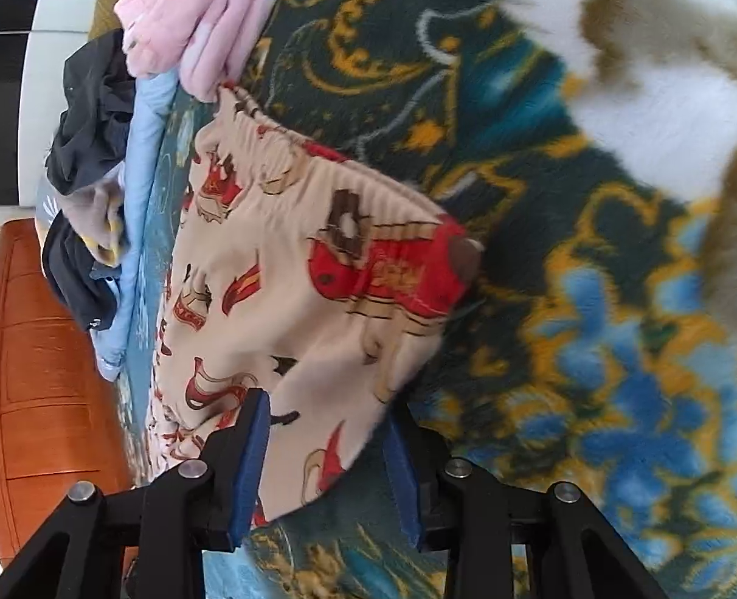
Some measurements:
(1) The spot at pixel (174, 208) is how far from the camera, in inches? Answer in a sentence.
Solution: The distance from the camera to the spot at pixel (174, 208) is 13.7 in.
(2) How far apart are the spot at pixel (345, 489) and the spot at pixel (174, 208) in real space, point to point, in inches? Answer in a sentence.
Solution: A straight line from the spot at pixel (345, 489) to the spot at pixel (174, 208) would be 13.2 in long.
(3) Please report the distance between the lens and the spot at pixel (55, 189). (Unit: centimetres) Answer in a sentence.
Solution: Seen from the camera, the spot at pixel (55, 189) lies at a depth of 40.7 cm.
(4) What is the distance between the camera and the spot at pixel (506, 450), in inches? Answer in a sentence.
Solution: The spot at pixel (506, 450) is at a depth of 3.6 in.
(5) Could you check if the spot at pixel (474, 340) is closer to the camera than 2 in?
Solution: No.
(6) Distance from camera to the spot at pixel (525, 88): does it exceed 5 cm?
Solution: Yes.
